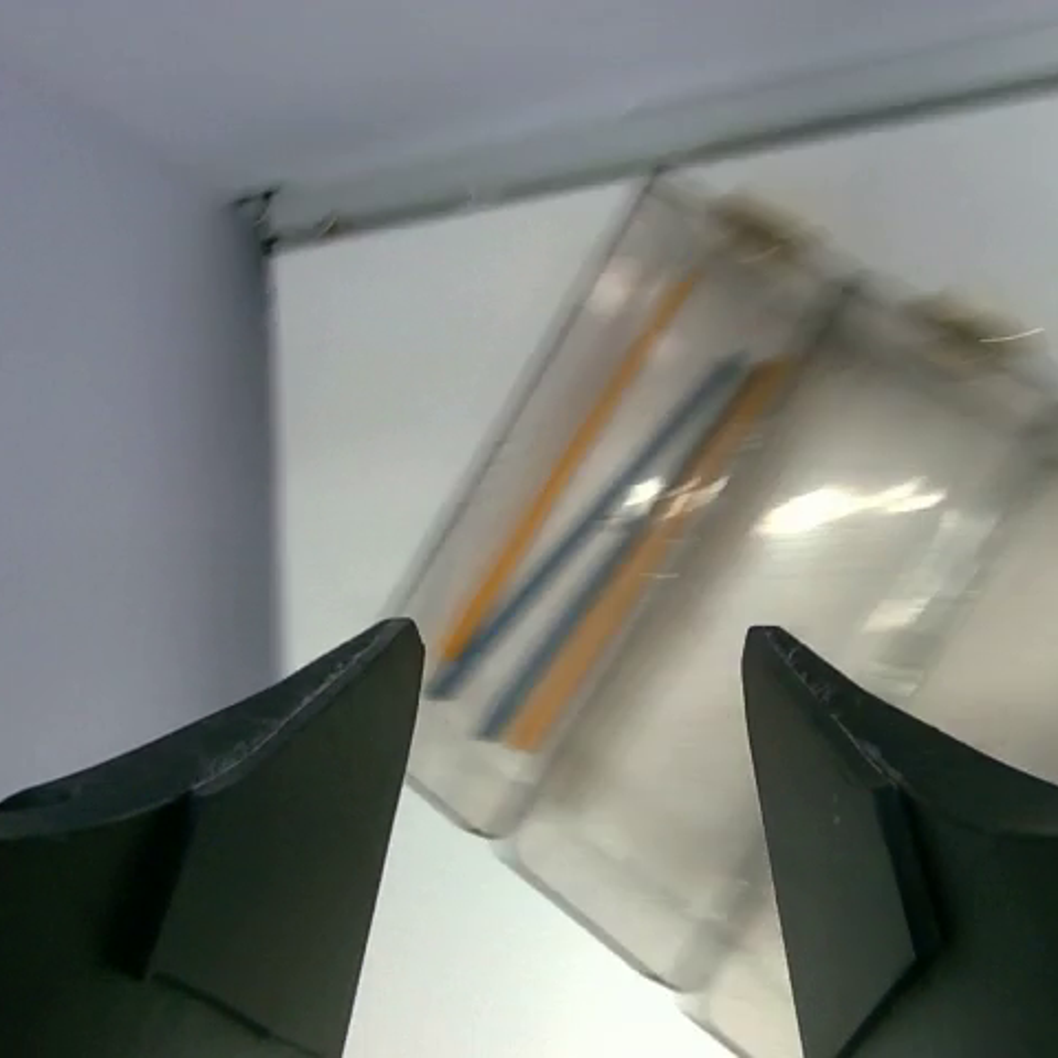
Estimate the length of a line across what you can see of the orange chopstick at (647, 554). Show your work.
Real size: about 19.3 cm
Edges: (515, 748), (783, 358)
Size in the image = sqrt((783 - 515)^2 + (748 - 358)^2) = 473 px
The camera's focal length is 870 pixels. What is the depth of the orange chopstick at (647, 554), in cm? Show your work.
Depth = focal length * real size / size in the image = 870 * 19.3 / 473 = 35.5 cm
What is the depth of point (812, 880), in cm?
10.2
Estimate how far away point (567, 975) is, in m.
0.35
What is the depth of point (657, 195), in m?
0.36
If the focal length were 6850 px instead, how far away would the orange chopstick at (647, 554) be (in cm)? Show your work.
Depth = focal length * real size / size in the image = 6850 * 19.3 / 473 = 279.5 cm
